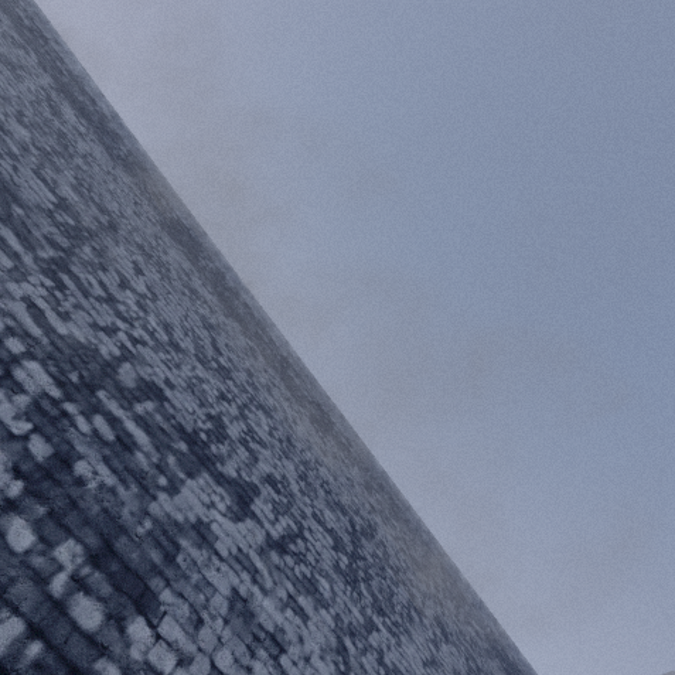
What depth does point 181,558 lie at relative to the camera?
5.15 meters

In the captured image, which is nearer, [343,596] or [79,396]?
[79,396]

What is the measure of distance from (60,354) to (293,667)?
15.3 ft

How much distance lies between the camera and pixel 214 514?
5.99m

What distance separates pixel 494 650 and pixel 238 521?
892cm

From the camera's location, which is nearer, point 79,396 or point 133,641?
point 133,641

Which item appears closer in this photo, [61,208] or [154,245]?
[61,208]

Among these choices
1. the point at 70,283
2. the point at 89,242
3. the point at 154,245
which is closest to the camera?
the point at 70,283

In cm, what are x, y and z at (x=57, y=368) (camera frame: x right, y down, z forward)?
(-316, 36, 542)

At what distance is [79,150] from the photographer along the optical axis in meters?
9.17

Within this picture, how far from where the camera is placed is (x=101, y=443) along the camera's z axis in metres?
5.24

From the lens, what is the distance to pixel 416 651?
7.94 meters

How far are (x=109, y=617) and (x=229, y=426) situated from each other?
11.6ft

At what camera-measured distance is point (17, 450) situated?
4431mm

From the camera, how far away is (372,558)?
8.77 metres

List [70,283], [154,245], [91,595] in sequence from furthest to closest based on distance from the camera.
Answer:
[154,245] > [70,283] > [91,595]

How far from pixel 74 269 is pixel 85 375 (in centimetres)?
195

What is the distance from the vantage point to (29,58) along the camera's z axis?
9630 mm

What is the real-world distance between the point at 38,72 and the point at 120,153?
190 centimetres

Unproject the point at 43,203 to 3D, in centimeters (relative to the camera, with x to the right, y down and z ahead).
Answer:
(-438, -201, 720)

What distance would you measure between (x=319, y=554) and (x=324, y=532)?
0.56m

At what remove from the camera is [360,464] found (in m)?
11.2

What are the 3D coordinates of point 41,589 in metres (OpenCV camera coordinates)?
(-2.42, 2.08, 3.90)
